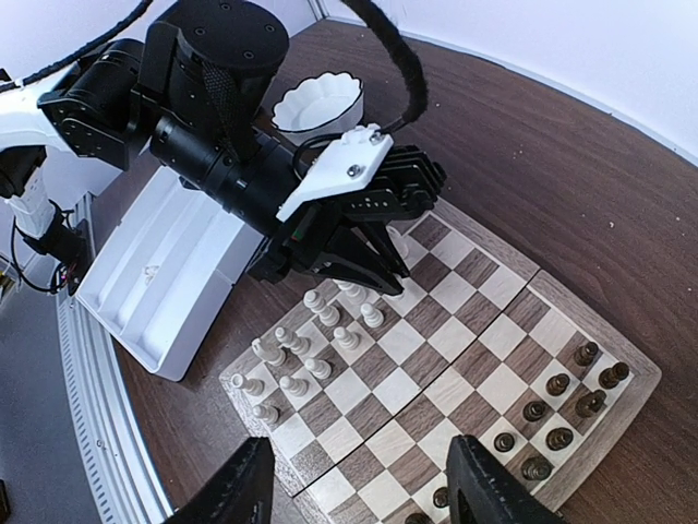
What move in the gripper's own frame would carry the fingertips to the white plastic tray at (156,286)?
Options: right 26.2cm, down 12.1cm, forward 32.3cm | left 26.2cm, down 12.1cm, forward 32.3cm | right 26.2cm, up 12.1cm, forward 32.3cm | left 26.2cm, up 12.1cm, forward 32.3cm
left 26.2cm, down 12.1cm, forward 32.3cm
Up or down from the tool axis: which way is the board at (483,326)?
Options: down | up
down
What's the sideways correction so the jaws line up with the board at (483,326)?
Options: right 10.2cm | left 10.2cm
right 10.2cm
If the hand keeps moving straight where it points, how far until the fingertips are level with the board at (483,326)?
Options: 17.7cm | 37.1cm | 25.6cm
17.7cm
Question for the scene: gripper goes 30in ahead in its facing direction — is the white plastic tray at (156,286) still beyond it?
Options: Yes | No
No
